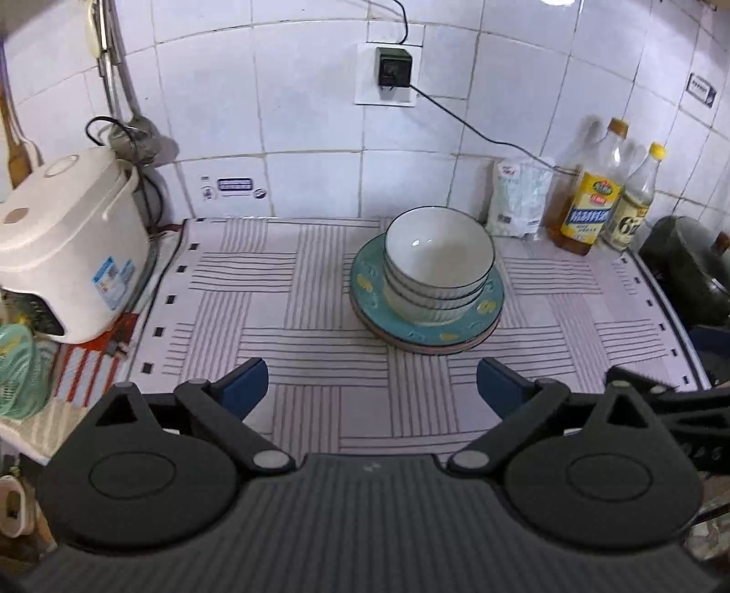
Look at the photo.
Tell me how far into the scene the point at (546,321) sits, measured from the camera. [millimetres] 416 mm.
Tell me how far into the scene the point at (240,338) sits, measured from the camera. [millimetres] 383 mm.
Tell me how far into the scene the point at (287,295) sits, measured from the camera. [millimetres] 433 mm.
